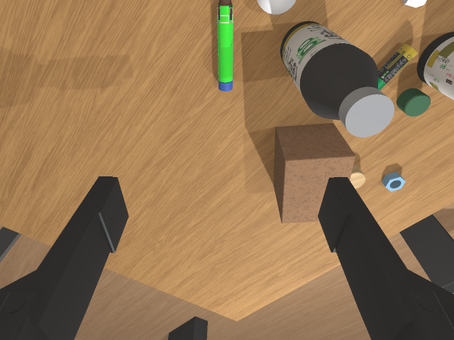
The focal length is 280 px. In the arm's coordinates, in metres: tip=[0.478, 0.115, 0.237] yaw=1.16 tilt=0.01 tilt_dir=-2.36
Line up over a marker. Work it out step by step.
Marker: pixel (225, 44)
Spot straight below the gripper: (225, 52)
Error right in the picture ≈ 0.000 m
Error up in the picture ≈ 0.009 m
Picture right, in the arm's axes = (cos(yaw), sin(yaw)) = (cos(1.16), sin(1.16)) = (0.399, 0.917)
Picture up, in the arm's axes = (-sin(yaw), cos(yaw)) = (-0.917, 0.399)
Move = error right × picture right + error up × picture up = 0.000 × (0.399, 0.917) + 0.009 × (-0.917, 0.399) = (-0.008, 0.004) m
Goal = tip + move = (0.478, 0.115) + (-0.008, 0.004) = (0.470, 0.119) m
Distance to move = √((-0.008)² + 0.004²) = 0.009 m
Lined up before the move (within 0.02 m)? 0.009 < 0.02, so yes
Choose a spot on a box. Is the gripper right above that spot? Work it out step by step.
Box: pixel (307, 168)
Spot straight below the gripper: (225, 52)
Error right in the picture ≈ 0.097 m
Error up in the picture ≈ -0.112 m
Picture right, in the arm's axes = (cos(yaw), sin(yaw)) = (cos(1.16), sin(1.16)) = (0.399, 0.917)
Picture up, in the arm's axes = (-sin(yaw), cos(yaw)) = (-0.917, 0.399)
Move = error right × picture right + error up × picture up = 0.097 × (0.399, 0.917) + (-0.112) × (-0.917, 0.399) = (0.141, 0.044) m
Goal = tip + move = (0.478, 0.115) + (0.141, 0.044) = (0.619, 0.159) m
Distance to move = √(0.141² + 0.044²) = 0.148 m
Lined up (within 0.02 m)? 0.148 ≥ 0.02, so no
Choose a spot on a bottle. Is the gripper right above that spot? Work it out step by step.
Bottle: pixel (336, 78)
Spot straight below the gripper: (225, 52)
Error right in the picture ≈ 0.079 m
Error up in the picture ≈ 0.015 m (as if seen from straight overhead; perspective puts the point's pixel below the landing spot)
Picture right, in the arm's axes = (cos(yaw), sin(yaw)) = (cos(1.16), sin(1.16)) = (0.399, 0.917)
Picture up, in the arm's axes = (-sin(yaw), cos(yaw)) = (-0.917, 0.399)
Move = error right × picture right + error up × picture up = 0.079 × (0.399, 0.917) + 0.015 × (-0.917, 0.399) = (0.018, 0.078) m
Goal = tip + move = (0.478, 0.115) + (0.018, 0.078) = (0.496, 0.193) m
Distance to move = √(0.018² + 0.078²) = 0.080 m
Lined up (within 0.02 m)? 0.080 ≥ 0.02, so no
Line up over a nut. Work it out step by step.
Nut: pixel (394, 184)
Spot straight below the gripper: (225, 52)
Error right in the picture ≈ 0.269 m
Error up in the picture ≈ -0.198 m
Picture right, in the arm's axes = (cos(yaw), sin(yaw)) = (cos(1.16), sin(1.16)) = (0.399, 0.917)
Picture up, in the arm's axes = (-sin(yaw), cos(yaw)) = (-0.917, 0.399)
Move = error right × picture right + error up × picture up = 0.269 × (0.399, 0.917) + (-0.198) × (-0.917, 0.399) = (0.289, 0.168) m
Goal = tip + move = (0.478, 0.115) + (0.289, 0.168) = (0.767, 0.283) m
Distance to move = √(0.289² + 0.168²) = 0.334 m
Lined up before the move (within 0.02 m)? 0.334 ≥ 0.02, so no
